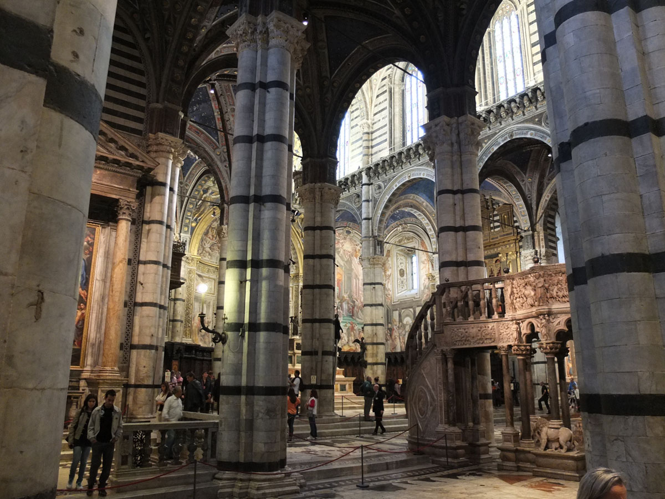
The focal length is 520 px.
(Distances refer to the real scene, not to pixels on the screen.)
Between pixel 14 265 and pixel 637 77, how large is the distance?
489 cm

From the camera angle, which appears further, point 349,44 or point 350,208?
point 350,208

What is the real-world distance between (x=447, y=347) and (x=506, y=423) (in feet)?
5.83

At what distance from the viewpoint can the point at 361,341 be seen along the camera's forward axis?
74.3ft

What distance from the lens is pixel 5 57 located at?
7.18ft

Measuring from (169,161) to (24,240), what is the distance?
12.2 meters

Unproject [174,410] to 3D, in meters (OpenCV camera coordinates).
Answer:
(-2.56, 2.61, 8.44)

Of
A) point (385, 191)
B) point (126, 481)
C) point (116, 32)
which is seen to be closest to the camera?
point (126, 481)

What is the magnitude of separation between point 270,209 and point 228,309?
5.91 feet

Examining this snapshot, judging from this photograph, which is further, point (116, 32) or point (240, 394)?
point (116, 32)

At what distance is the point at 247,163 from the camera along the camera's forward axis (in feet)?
29.7

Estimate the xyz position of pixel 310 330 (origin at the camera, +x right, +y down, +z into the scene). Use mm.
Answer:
(-635, 2357, 15055)

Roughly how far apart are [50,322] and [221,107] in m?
18.4

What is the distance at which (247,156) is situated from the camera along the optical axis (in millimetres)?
9070

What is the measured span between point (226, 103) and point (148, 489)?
1537 centimetres

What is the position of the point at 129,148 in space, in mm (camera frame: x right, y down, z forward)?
(-4809, -2388, 12312)

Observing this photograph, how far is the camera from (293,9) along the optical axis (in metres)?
9.82

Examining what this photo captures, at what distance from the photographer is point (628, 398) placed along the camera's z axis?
4.04 meters

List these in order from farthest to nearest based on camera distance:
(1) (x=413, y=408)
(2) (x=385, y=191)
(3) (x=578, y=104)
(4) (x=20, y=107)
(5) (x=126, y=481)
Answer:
(2) (x=385, y=191) > (1) (x=413, y=408) > (5) (x=126, y=481) > (3) (x=578, y=104) > (4) (x=20, y=107)

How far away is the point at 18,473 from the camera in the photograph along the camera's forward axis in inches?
81.2

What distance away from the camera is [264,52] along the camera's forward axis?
957cm

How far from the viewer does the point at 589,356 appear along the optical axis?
4.69 meters

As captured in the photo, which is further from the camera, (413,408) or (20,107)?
(413,408)
